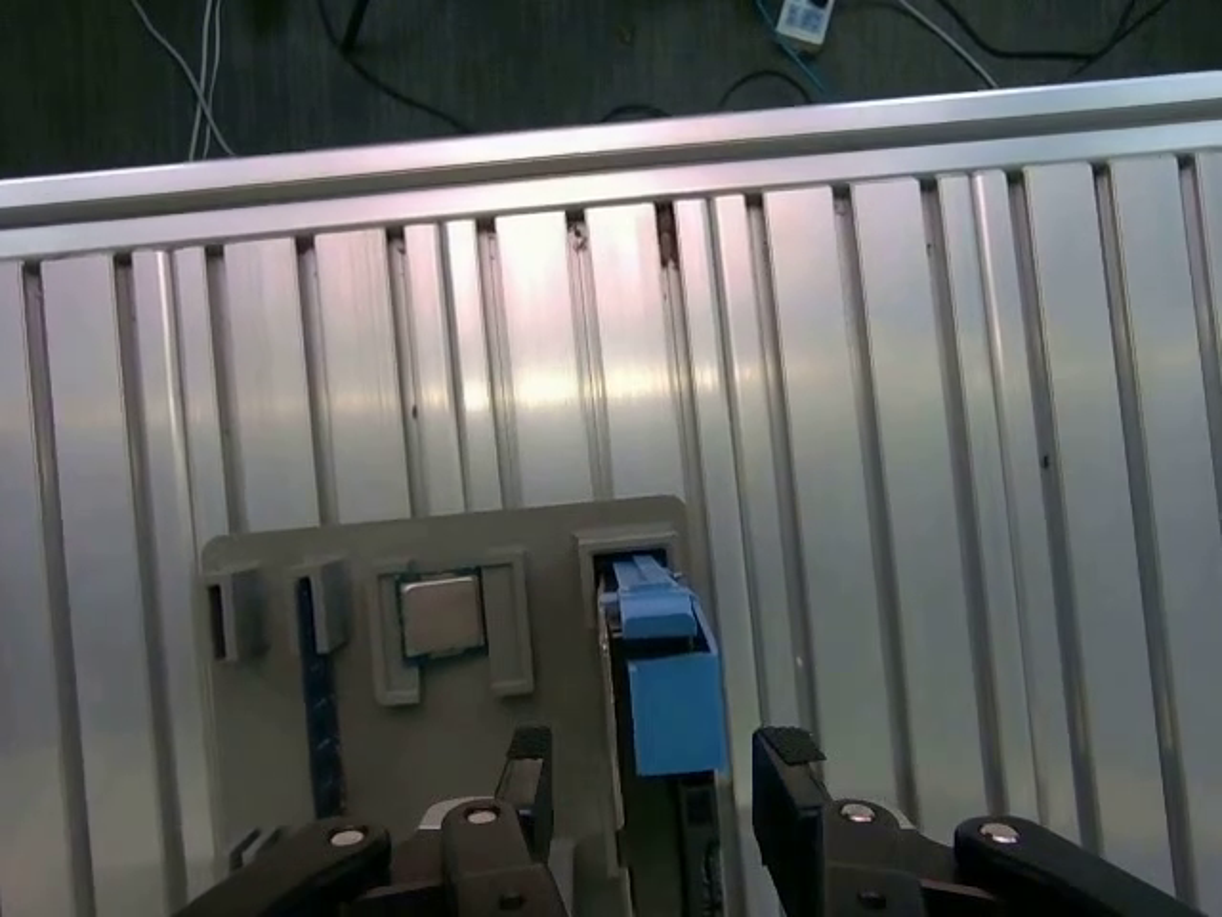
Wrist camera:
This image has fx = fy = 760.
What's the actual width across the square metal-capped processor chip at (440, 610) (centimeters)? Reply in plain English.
In reality, the square metal-capped processor chip at (440, 610) is 3.2 centimeters wide.
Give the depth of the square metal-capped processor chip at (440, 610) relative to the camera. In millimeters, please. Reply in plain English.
From where the picture was taken, the square metal-capped processor chip at (440, 610) is about 311 millimeters away.
